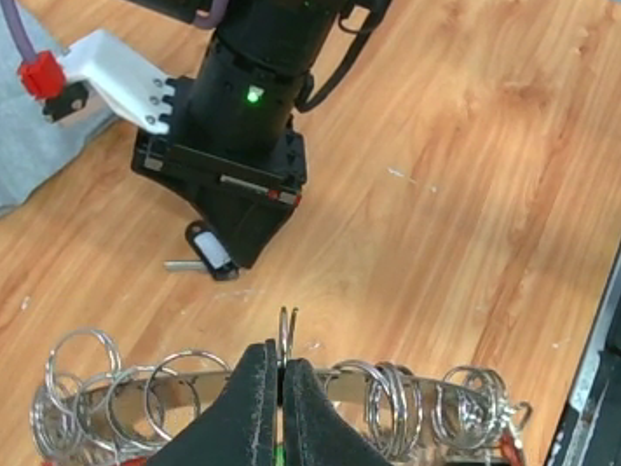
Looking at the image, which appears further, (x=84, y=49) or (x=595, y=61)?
(x=595, y=61)

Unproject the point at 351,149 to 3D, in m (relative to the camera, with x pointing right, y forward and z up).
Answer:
(0.032, 0.544, 0.065)

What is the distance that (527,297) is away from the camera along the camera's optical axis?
501mm

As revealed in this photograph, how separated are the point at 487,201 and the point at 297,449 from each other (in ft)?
1.551

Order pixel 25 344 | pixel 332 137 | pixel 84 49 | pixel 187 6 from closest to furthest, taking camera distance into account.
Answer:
pixel 187 6 → pixel 84 49 → pixel 25 344 → pixel 332 137

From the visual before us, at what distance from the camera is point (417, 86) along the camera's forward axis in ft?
1.919

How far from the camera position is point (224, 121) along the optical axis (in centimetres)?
37.3

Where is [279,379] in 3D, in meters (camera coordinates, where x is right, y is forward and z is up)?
(-0.006, 0.123, -0.027)

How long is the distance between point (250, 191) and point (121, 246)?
0.131 m

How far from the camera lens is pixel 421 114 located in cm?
57.0

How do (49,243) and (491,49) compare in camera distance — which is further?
(491,49)

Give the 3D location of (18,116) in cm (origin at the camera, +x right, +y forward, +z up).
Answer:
(-21.4, 49.4, 8.5)

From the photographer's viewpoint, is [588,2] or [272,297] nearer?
[272,297]

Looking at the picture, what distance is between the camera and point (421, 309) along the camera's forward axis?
1.588 feet

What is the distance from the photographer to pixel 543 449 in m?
0.446

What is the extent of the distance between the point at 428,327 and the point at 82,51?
0.285 meters

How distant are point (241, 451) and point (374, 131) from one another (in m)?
0.486

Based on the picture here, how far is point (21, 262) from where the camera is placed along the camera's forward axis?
0.460 metres

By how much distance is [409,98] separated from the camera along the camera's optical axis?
0.577m

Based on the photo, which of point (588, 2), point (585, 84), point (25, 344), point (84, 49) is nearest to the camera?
point (84, 49)

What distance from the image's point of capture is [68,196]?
0.490m

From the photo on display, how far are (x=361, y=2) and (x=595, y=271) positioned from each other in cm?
29.7

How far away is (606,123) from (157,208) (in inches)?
15.03
